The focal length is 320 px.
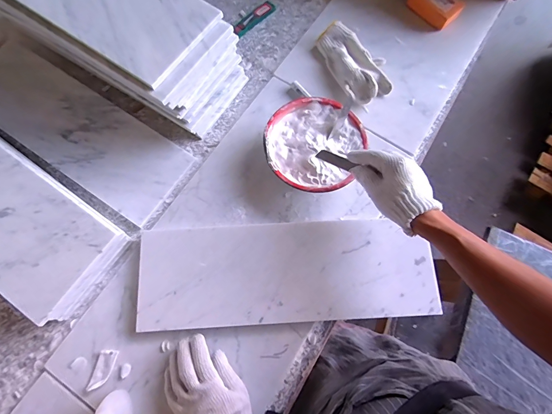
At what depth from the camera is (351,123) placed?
536 mm

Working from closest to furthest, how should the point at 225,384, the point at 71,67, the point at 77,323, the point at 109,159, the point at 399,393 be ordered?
the point at 399,393 < the point at 225,384 < the point at 77,323 < the point at 109,159 < the point at 71,67

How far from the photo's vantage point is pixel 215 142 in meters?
0.585

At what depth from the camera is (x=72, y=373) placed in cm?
46.6

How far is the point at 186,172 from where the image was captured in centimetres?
56.0

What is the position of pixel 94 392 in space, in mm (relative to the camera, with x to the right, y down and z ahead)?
(-262, 268, 458)

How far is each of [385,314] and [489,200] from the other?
112.0cm

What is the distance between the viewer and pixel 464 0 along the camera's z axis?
62.8 centimetres

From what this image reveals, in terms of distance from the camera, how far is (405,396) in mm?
357

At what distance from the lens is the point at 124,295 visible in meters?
0.495

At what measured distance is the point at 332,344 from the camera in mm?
609

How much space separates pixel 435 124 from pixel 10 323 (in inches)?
31.45

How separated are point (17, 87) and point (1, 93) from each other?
31 millimetres

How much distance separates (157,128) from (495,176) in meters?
1.390

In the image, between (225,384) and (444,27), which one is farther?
(444,27)

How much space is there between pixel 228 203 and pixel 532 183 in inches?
52.17

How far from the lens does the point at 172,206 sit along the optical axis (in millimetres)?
541

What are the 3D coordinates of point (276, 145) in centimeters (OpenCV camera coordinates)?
(0.0, -10.4, 53.3)

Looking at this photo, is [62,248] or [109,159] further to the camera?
[109,159]

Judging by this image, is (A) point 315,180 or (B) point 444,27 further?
(B) point 444,27

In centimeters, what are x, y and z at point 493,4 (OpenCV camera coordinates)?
(43.5, -40.6, 63.6)

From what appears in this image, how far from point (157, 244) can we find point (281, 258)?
20.0cm

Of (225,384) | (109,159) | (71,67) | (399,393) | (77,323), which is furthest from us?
(71,67)
